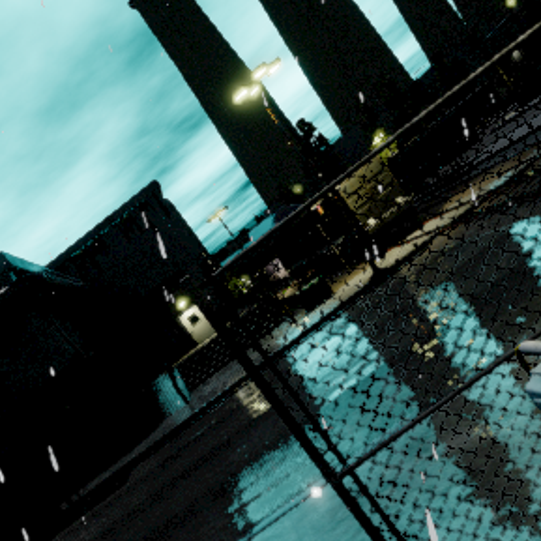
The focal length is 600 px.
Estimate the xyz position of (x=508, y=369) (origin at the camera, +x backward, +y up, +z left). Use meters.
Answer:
(-7.92, -1.32, -2.94)

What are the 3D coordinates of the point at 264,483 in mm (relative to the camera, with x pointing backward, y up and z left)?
(-10499, -3915, 106)

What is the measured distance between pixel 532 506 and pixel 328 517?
8.82 feet

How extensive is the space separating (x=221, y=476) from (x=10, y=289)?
1704 centimetres

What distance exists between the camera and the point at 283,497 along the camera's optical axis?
9.30 metres

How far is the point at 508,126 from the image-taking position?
6435cm

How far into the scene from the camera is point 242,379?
23407 mm

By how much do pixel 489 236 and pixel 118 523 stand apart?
13.3 m

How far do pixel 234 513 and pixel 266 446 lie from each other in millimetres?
2920

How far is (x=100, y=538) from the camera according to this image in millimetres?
14821

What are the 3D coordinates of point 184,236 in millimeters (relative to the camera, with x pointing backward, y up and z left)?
(-57887, 2780, 8419)

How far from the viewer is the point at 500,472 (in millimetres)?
5687

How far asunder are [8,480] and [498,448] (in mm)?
18765

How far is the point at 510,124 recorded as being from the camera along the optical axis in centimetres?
6509

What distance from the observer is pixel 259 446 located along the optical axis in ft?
43.4

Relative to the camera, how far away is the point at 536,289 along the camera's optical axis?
1130 centimetres

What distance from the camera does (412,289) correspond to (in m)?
18.9

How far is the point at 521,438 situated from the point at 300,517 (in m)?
2.89
